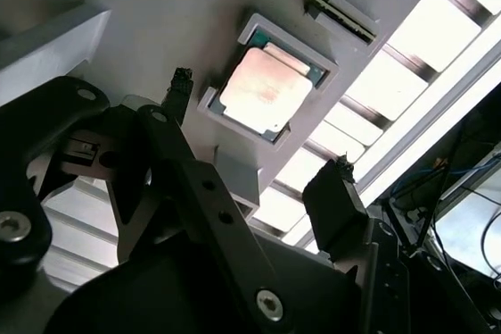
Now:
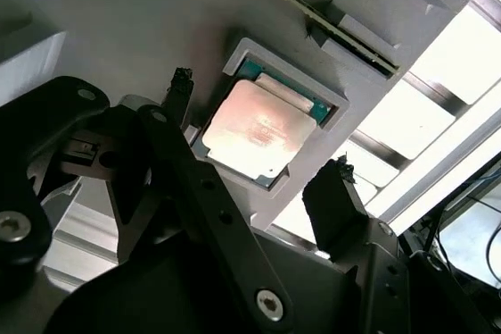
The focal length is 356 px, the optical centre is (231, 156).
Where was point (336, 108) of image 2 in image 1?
[328, 72]
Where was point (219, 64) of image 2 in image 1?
[234, 36]
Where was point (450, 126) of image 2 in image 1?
[424, 91]
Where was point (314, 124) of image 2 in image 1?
[310, 86]
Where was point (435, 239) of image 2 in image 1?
[431, 228]
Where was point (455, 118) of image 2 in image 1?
[428, 84]
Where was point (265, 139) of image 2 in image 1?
[271, 98]
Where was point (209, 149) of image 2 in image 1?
[225, 107]
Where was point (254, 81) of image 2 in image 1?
[262, 49]
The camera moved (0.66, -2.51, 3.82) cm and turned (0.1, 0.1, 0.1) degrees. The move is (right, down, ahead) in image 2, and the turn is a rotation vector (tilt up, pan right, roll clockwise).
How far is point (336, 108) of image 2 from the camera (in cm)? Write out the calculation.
In image 1: (328, 72)
Lens distortion: small
Without the rotation = (328, 72) rotated by (-0.1, -0.1, -0.1) degrees = (327, 73)
Disparity in y = 73 - 108 = -35 px
Pixels from centre = 73 - 156 = -83 px
Depth = (focal length * move down - pixels from centre * move ahead) / disparity = (356 * (-2.51) - (-83) * 3.82) / (-35) = (-893.56 - (-317.06)) / (-35) = -576.5 / (-35) = 16.5 cm
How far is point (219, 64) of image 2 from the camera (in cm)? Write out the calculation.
In image 1: (234, 36)
Lens distortion: small
Without the rotation = (234, 36) rotated by (-0.1, -0.1, -0.1) degrees = (233, 37)
Disparity in y = 37 - 64 = -27 px
Pixels from centre = 37 - 156 = -119 px
Depth = (focal length * move down - pixels from centre * move ahead) / disparity = (356 * (-2.51) - (-119) * 3.82) / (-27) = (-893.56 - (-454.58)) / (-27) = -438.98 / (-27) = 16.3 cm
